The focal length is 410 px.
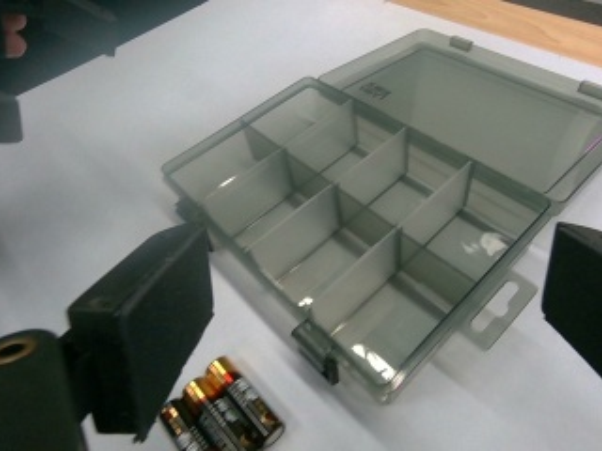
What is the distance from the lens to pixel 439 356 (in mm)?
204

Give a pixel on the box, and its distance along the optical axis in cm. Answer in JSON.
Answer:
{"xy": [364, 217], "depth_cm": 22.8}

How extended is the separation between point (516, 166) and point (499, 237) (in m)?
0.062

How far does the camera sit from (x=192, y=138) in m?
0.356

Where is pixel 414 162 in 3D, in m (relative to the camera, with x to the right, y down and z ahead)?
(0.078, -0.043, 0.273)

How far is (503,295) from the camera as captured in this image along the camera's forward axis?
17.9 centimetres

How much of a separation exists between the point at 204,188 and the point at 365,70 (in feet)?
0.618

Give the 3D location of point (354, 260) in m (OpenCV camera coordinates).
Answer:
(0.033, 0.021, 0.249)

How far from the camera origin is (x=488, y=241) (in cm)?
23.6

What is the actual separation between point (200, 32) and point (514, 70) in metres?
0.336

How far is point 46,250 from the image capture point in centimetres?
30.7

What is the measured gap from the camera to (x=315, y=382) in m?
0.210

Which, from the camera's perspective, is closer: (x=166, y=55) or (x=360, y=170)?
(x=360, y=170)

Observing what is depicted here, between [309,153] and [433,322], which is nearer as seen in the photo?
[433,322]

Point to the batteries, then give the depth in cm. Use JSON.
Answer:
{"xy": [222, 414], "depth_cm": 19.7}

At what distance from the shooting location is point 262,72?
15.68 inches

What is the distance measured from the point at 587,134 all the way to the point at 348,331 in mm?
214

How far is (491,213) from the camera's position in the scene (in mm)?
247
